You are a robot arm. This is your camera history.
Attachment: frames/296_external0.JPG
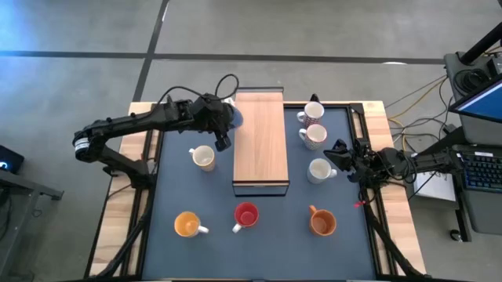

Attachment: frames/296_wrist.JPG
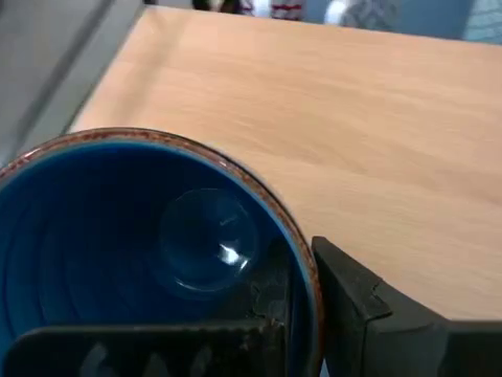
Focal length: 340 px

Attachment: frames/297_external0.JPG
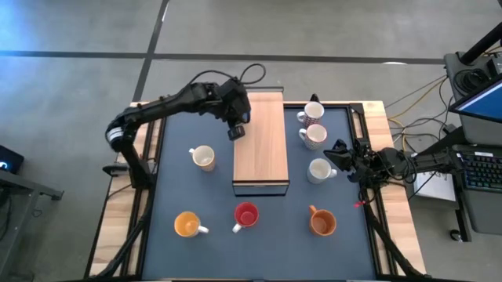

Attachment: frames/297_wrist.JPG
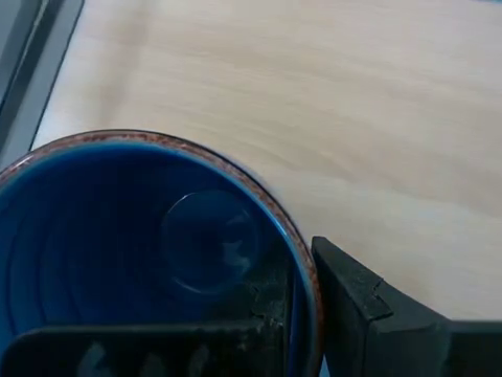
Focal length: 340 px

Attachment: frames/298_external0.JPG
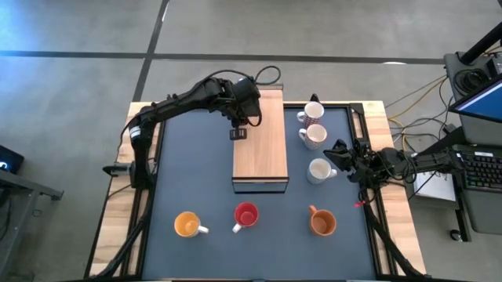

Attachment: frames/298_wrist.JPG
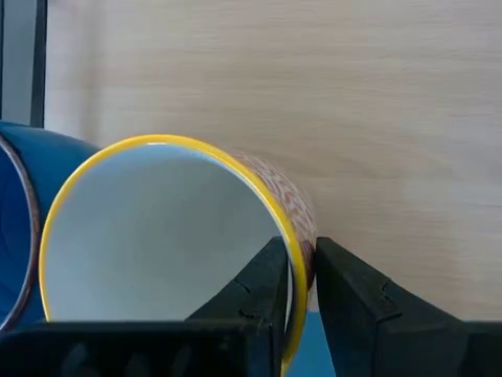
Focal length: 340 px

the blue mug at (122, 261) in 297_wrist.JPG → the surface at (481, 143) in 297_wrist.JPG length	18 cm
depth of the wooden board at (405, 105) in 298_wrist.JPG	17 cm
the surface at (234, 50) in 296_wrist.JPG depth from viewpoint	27 cm
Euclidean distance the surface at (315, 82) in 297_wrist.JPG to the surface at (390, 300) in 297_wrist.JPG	15 cm
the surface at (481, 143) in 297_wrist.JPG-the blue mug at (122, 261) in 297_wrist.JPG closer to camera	the blue mug at (122, 261) in 297_wrist.JPG
